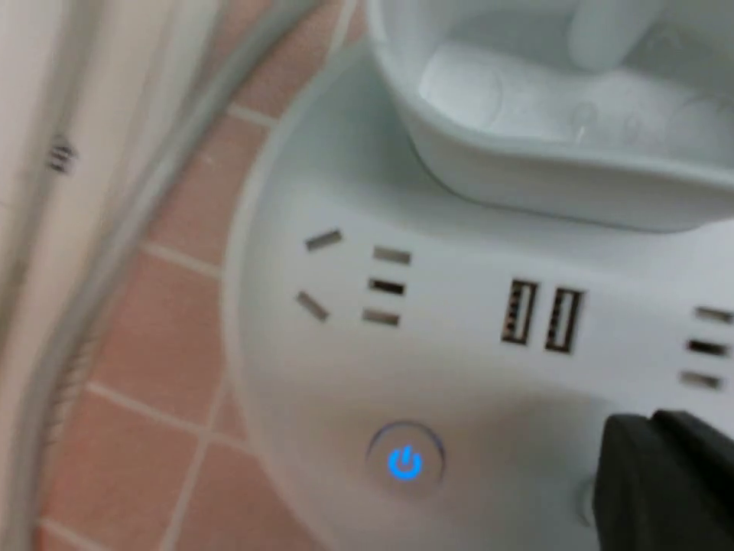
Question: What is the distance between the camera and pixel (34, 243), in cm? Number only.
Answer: 17.6

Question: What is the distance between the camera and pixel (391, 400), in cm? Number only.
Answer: 14.1

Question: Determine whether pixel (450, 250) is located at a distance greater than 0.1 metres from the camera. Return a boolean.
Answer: true

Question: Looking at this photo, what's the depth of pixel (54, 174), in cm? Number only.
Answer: 17.4

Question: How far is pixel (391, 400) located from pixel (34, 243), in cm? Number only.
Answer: 10.0

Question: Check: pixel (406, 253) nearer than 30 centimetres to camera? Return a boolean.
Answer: true

